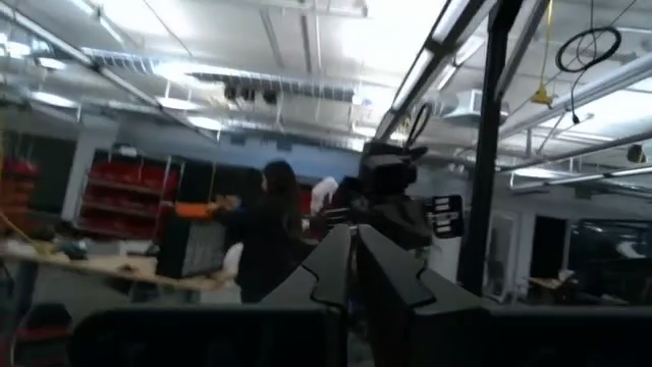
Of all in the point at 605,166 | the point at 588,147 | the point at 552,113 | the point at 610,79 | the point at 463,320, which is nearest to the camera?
the point at 463,320

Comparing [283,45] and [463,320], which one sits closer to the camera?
[463,320]

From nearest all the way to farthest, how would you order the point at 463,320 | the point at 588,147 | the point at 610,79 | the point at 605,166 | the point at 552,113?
the point at 463,320 → the point at 610,79 → the point at 552,113 → the point at 588,147 → the point at 605,166

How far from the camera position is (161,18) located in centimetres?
303.8

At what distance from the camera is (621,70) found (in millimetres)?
2833

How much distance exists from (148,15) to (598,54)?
3941 mm

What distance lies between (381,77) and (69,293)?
404.3 centimetres

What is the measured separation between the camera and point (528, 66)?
306.9 cm

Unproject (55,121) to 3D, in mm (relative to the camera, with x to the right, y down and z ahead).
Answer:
(-3777, -901, 4512)

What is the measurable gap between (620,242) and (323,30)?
15.032 feet

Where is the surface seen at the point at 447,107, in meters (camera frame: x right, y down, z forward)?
(1.252, -0.832, 3.446)

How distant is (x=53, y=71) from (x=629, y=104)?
646.3 centimetres

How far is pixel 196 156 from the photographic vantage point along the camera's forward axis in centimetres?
483.8

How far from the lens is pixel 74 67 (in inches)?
151.80

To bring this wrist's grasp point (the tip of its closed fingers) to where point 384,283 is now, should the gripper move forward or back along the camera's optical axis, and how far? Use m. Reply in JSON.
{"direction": "back", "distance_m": 0.031}

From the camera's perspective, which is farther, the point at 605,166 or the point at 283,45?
the point at 605,166

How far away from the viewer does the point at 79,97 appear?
4.642 m

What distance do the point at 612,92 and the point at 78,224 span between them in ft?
21.120

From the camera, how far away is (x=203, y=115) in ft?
15.201

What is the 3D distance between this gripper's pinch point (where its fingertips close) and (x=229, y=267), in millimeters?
2467

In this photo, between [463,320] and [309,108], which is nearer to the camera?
[463,320]

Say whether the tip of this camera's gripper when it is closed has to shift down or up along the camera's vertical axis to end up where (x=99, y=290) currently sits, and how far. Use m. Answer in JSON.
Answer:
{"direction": "down", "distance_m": 1.139}

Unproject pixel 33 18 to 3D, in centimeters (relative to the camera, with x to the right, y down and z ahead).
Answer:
(-270.0, -153.6, 299.1)

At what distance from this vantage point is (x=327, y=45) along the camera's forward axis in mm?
3175

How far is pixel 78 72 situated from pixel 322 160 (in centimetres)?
323.8

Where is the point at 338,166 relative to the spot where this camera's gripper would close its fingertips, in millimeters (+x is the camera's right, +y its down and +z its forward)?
(143, -317, 4766)

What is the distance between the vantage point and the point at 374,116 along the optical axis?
425.6 centimetres
